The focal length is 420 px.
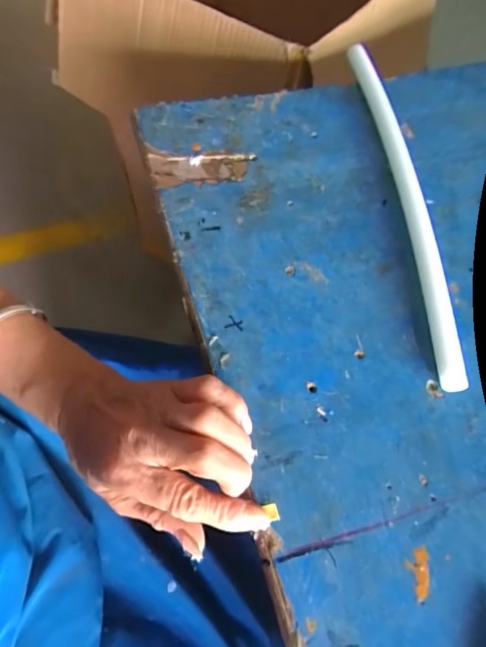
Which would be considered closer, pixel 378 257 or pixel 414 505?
pixel 414 505

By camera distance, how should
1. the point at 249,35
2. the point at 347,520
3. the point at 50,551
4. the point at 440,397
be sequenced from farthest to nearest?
the point at 249,35, the point at 50,551, the point at 440,397, the point at 347,520

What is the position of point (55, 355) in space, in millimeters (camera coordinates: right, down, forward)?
(-120, 21, 267)

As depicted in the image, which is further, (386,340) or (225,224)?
(225,224)

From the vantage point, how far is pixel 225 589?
37.3cm

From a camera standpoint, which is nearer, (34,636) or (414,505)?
(414,505)

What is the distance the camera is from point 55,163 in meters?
1.464

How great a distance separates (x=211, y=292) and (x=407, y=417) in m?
0.146

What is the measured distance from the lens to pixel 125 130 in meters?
0.691

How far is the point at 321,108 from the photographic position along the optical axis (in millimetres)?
360

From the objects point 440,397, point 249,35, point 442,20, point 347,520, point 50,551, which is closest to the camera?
point 347,520

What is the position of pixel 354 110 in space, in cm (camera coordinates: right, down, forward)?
(9.6, -18.4, 35.9)

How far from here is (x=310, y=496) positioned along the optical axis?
0.229m

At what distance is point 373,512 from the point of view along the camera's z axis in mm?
228

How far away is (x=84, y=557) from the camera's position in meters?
0.310

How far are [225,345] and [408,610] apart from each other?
6.69 inches

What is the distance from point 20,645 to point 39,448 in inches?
4.97

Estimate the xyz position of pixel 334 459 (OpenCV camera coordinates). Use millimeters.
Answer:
(52, 78, 239)

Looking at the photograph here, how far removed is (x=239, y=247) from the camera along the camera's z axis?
0.964ft

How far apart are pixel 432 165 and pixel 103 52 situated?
476 mm

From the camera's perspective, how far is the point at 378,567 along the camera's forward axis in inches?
8.55

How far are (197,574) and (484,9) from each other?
6.511 ft

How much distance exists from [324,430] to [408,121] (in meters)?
0.278
